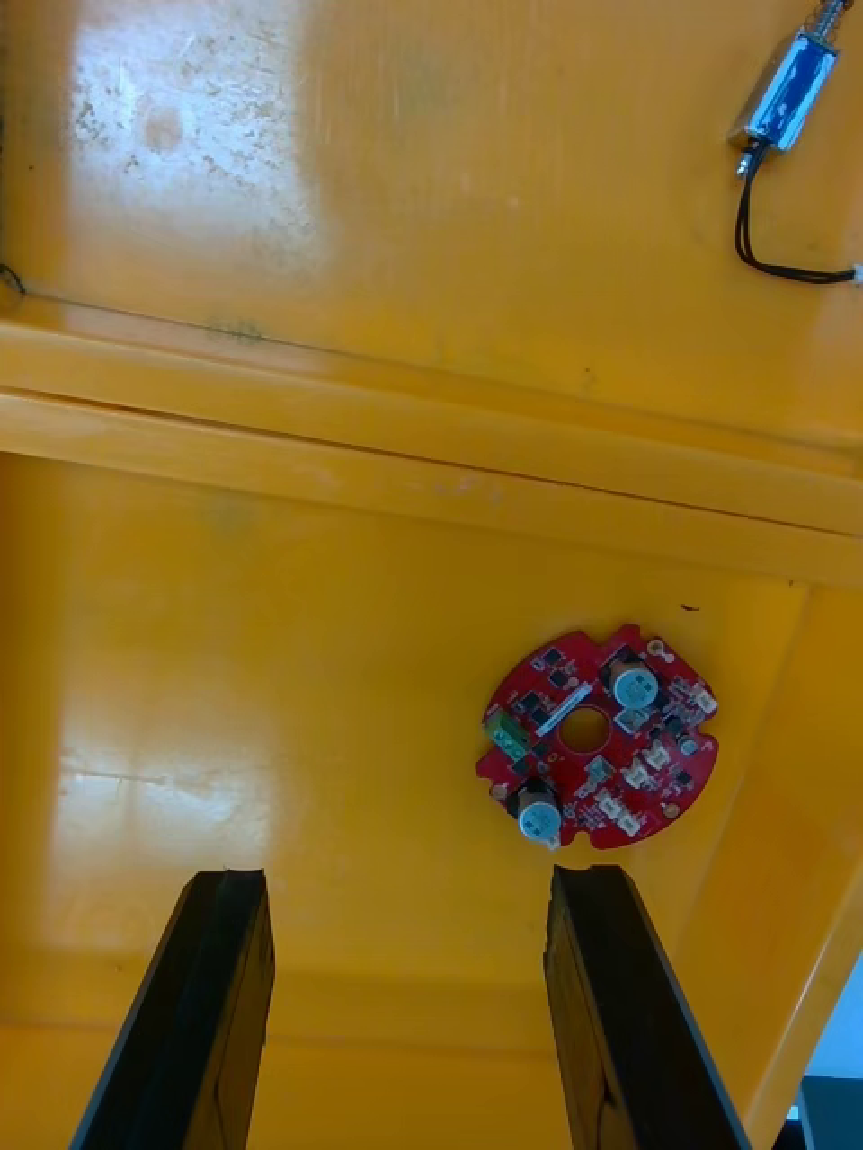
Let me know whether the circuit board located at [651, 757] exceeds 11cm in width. Nope.
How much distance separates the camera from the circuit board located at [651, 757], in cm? 27.4cm.
